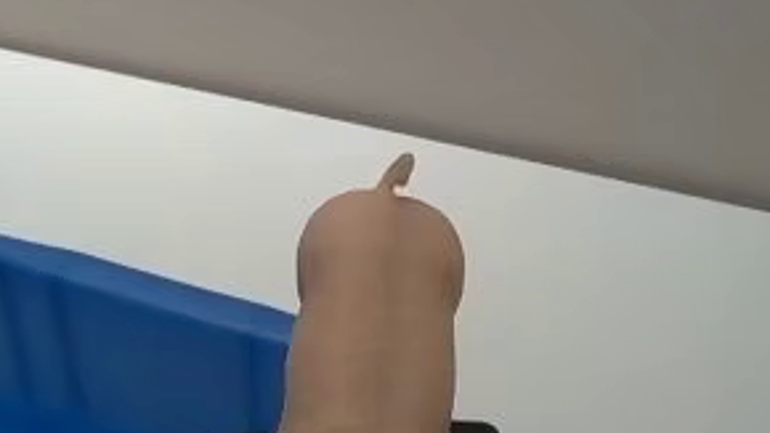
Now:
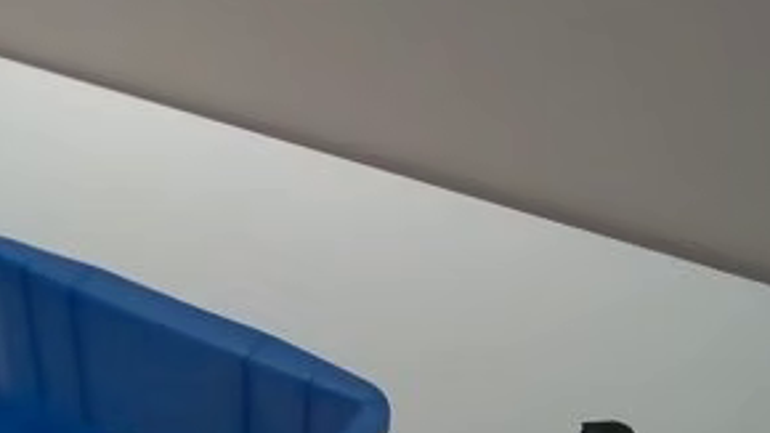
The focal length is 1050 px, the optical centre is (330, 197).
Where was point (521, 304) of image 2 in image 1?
[501, 247]
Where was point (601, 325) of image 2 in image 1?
[583, 261]
